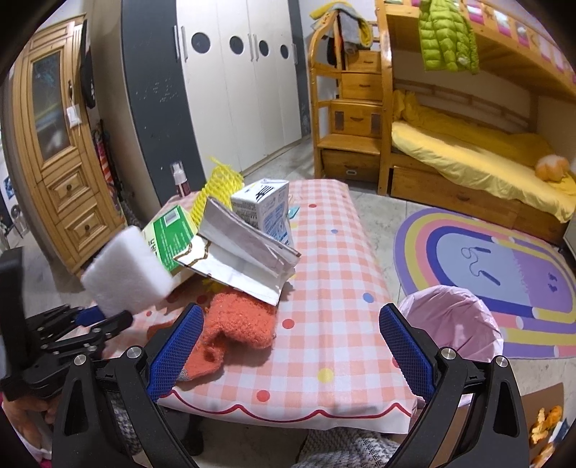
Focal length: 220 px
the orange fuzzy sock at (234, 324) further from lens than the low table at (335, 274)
nope
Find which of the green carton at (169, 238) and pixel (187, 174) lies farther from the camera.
pixel (187, 174)
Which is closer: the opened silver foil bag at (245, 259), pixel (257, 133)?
the opened silver foil bag at (245, 259)
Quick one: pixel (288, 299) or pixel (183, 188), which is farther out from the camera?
pixel (183, 188)
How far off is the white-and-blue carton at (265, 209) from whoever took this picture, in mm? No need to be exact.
232mm
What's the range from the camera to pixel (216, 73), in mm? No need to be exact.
1103mm
